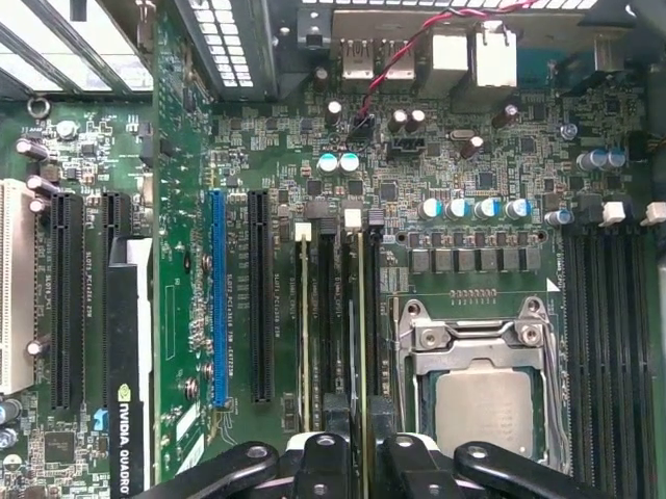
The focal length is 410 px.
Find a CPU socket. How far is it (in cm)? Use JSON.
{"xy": [481, 399], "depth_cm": 17.9}
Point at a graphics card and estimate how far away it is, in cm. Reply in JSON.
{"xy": [123, 364], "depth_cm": 11.0}
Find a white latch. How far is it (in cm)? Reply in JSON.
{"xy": [353, 218], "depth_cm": 16.7}
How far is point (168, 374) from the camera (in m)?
0.116
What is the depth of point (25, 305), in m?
0.168
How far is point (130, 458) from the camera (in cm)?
10.9
